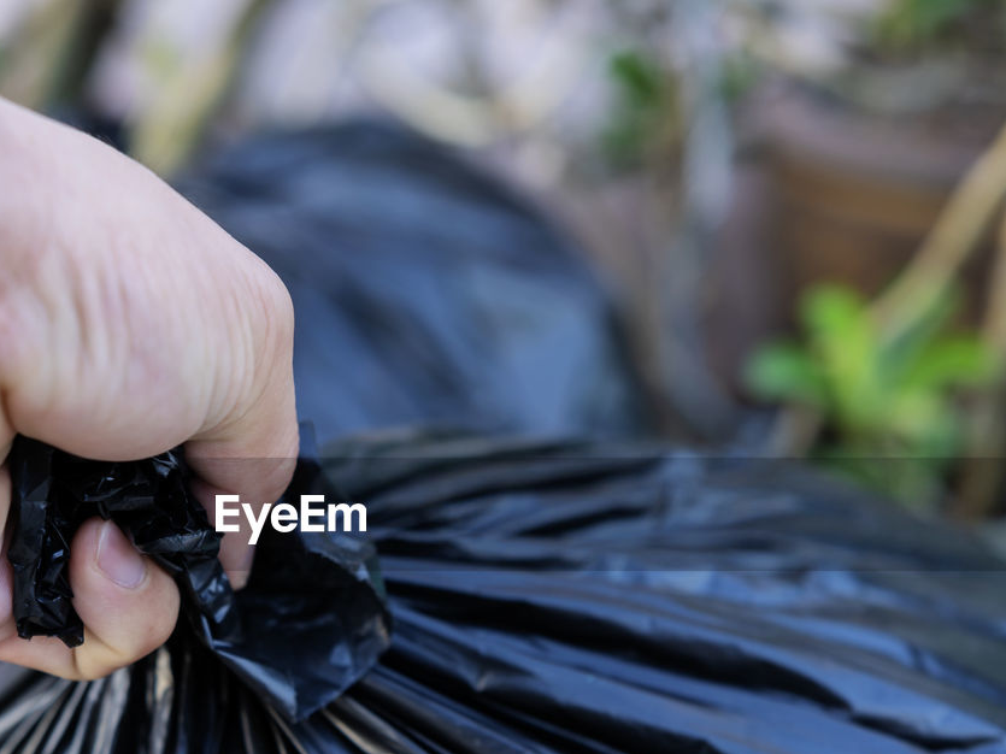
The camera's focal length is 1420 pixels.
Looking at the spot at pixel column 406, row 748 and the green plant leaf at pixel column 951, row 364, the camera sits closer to the spot at pixel column 406, row 748.
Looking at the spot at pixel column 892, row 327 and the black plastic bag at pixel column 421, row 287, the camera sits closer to the black plastic bag at pixel column 421, row 287.
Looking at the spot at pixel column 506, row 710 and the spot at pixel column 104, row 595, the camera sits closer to the spot at pixel column 104, row 595.
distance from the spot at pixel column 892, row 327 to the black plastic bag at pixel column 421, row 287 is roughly 503 mm
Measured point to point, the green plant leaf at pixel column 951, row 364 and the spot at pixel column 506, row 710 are 770 mm apart.
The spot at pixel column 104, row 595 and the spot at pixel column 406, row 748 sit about 122 mm from each other.
